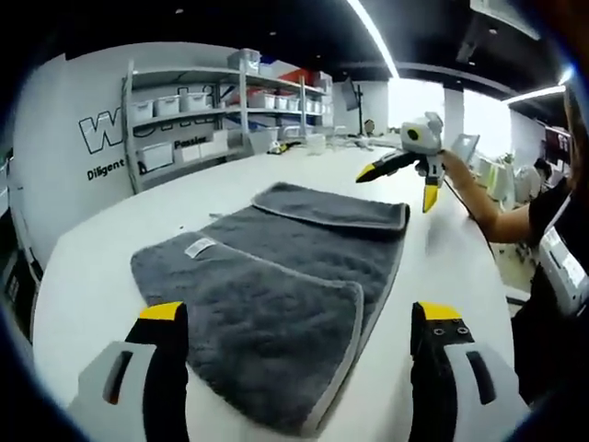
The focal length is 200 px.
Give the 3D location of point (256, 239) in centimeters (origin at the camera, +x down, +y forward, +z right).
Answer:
(3.0, 30.6, -6.7)

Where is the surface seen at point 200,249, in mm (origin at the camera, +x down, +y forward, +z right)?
(44, 277, -154)

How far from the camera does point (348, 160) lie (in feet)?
3.136

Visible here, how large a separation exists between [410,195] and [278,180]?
0.422 meters

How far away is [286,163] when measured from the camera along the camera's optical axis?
928mm

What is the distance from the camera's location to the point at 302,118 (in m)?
3.386

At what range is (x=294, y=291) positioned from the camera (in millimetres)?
207

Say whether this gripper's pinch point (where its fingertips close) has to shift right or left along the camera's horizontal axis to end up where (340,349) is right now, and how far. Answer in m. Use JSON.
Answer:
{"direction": "right", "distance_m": 0.038}

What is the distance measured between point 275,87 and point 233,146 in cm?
166.3

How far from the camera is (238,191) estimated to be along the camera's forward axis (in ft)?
1.809

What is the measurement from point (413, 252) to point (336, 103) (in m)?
5.981

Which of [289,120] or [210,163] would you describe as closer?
[210,163]

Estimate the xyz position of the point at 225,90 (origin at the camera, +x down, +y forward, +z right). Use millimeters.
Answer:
(-2117, 2499, -1196)

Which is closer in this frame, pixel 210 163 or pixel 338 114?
pixel 210 163

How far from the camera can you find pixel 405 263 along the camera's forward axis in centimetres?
24.0

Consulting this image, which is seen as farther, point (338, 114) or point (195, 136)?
point (338, 114)

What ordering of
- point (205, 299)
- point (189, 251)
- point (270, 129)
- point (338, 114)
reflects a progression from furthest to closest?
point (338, 114) → point (270, 129) → point (189, 251) → point (205, 299)

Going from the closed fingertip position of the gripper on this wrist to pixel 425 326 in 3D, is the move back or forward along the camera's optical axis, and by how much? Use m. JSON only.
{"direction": "back", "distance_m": 0.052}

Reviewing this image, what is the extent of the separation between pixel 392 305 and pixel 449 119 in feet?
20.134

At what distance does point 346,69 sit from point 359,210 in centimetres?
619.3

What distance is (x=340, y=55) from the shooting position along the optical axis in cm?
352.5

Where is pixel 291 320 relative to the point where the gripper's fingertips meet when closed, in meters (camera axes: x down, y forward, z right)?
(0.045, 0.046, -0.004)

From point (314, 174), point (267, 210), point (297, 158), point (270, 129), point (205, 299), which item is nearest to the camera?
point (205, 299)

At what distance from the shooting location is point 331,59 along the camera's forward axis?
3847 mm

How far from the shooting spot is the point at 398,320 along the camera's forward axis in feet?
0.529

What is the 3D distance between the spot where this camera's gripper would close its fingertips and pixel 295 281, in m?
0.099

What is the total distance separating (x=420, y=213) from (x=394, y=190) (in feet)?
0.516
